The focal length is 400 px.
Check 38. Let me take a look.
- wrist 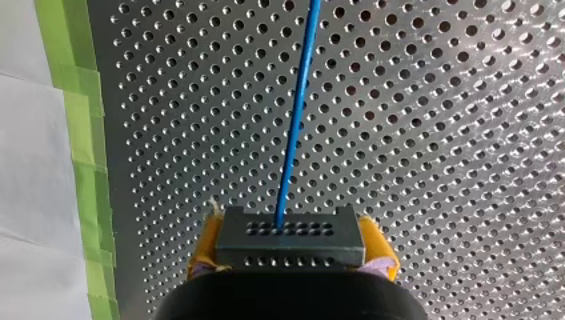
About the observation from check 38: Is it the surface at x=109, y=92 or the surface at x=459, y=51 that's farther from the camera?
surface at x=109, y=92
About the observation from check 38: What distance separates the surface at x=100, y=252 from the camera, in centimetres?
50.9
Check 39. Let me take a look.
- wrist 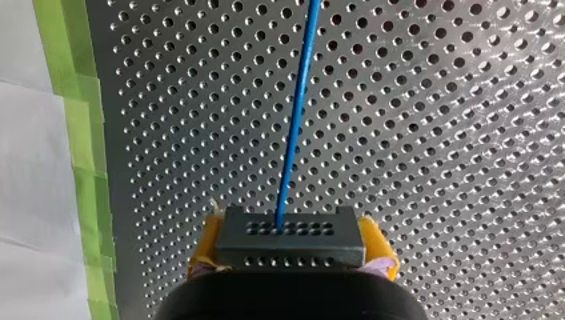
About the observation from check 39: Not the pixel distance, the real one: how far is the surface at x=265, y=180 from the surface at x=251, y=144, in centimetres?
4.2
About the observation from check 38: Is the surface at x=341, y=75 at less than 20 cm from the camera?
Nope
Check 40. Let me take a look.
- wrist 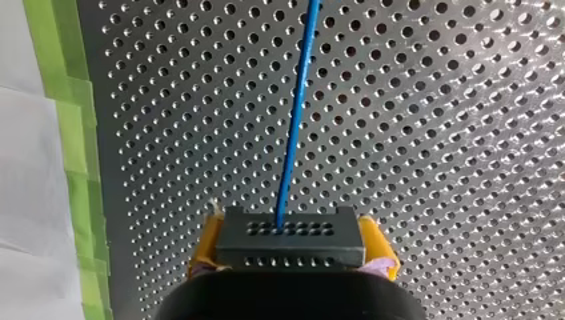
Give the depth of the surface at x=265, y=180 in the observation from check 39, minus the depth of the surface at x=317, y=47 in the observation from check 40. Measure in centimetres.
8.1
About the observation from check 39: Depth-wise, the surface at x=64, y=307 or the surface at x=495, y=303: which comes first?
surface at x=495, y=303
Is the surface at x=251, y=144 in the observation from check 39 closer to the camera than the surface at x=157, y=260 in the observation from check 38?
Yep
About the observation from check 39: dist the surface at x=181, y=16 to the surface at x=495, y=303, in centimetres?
42.8
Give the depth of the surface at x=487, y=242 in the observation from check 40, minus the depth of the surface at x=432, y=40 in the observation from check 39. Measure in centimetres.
8.3
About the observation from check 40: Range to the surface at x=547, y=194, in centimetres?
36.0
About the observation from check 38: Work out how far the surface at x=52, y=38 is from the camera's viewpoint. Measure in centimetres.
36.7
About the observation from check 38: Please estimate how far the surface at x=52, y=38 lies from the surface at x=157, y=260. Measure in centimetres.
27.2
